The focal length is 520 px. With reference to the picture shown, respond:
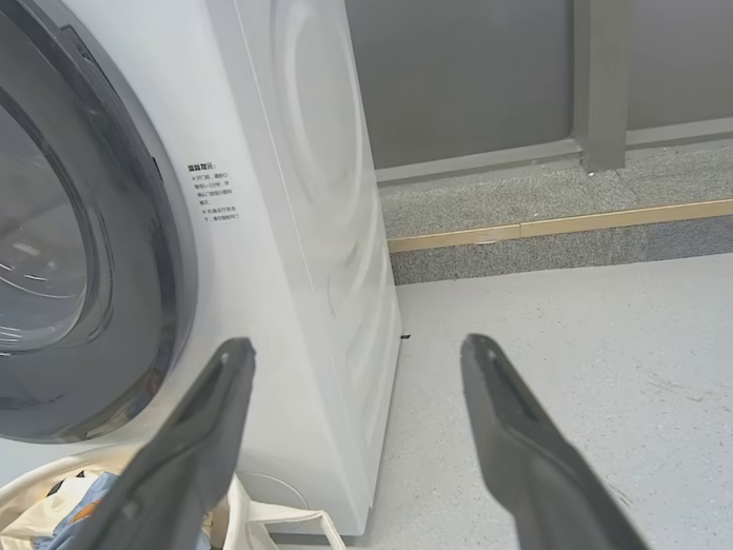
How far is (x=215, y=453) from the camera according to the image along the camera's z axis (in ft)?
0.272

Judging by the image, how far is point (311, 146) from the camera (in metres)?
0.521

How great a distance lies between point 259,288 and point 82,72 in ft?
0.669

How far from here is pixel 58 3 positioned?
1.134 ft

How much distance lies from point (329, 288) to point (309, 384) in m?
0.107

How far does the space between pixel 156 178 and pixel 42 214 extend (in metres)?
0.178

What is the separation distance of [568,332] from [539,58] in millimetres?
692

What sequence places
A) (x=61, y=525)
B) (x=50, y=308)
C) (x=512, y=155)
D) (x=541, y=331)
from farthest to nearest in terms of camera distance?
(x=512, y=155)
(x=541, y=331)
(x=50, y=308)
(x=61, y=525)

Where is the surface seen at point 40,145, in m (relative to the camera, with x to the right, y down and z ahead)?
(-0.263, -0.104, 0.410)

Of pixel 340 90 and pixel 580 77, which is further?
pixel 580 77

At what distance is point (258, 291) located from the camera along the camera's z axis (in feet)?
1.456

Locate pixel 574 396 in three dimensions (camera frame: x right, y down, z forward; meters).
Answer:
(0.312, 0.184, 0.789)

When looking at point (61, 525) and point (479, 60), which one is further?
point (479, 60)

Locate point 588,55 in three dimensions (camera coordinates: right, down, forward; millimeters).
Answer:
(496, -494, 1172)

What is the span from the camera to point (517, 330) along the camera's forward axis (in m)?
0.957

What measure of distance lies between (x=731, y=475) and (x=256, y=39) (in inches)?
27.97

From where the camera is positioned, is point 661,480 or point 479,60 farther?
point 479,60

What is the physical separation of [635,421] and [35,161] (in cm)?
77.7

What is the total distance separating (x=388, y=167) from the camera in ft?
4.524

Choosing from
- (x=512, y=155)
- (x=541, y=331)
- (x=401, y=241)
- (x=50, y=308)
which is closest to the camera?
(x=50, y=308)

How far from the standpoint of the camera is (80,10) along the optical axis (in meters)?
0.352

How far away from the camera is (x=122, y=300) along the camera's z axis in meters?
0.443

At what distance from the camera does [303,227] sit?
48.1cm
